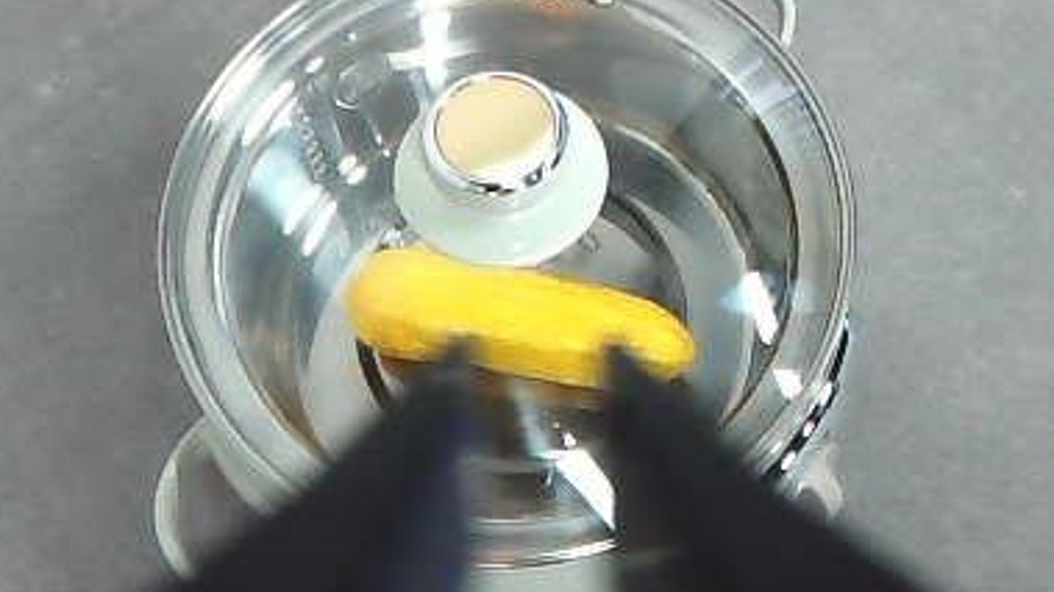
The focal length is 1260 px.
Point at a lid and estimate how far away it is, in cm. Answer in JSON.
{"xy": [677, 215], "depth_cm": 53.8}
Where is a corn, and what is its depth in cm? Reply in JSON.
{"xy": [543, 326], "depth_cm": 38.9}
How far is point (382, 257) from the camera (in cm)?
41.4
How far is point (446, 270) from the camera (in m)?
0.401
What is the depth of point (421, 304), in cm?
39.8
